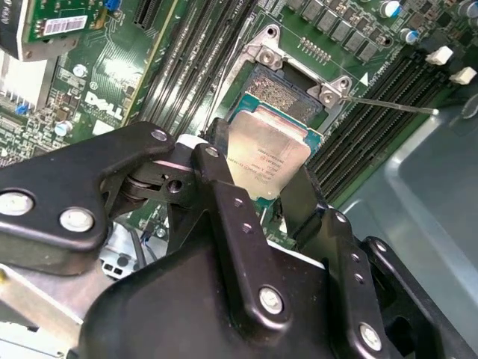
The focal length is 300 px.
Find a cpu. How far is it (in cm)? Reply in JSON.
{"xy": [268, 156], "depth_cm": 14.7}
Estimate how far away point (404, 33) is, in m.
0.167
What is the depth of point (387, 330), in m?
0.096
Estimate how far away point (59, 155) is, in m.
0.074
